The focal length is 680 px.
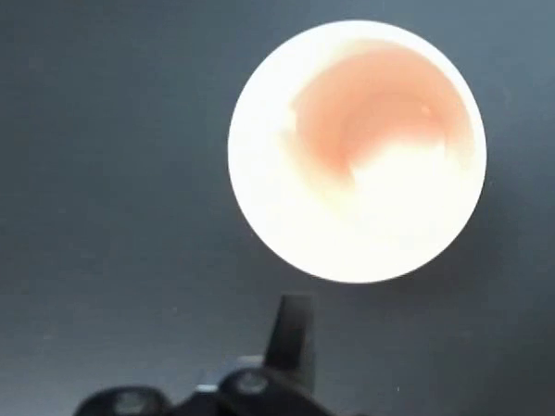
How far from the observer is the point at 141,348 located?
449mm

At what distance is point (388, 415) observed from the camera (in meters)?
0.412

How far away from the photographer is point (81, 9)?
1.411 ft

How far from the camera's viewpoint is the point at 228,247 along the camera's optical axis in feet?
1.395

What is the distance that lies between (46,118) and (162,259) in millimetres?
111

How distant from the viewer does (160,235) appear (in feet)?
1.430

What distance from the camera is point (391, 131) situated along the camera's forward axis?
1.251 ft

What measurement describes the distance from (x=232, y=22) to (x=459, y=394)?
25.9 cm

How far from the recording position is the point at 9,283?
467 mm

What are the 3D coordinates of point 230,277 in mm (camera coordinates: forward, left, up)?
(427, 28, -43)

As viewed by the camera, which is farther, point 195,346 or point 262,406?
point 195,346

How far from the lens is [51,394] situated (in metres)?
0.470

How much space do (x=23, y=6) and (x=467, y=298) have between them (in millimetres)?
317

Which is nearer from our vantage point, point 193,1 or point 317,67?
point 317,67

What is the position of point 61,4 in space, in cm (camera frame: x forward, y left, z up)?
(43.3, 12.5, 12.0)

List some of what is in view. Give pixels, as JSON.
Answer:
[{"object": "white cup", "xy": [356, 246]}]

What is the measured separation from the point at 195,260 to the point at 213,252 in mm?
13

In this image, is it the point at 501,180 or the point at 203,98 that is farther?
the point at 203,98
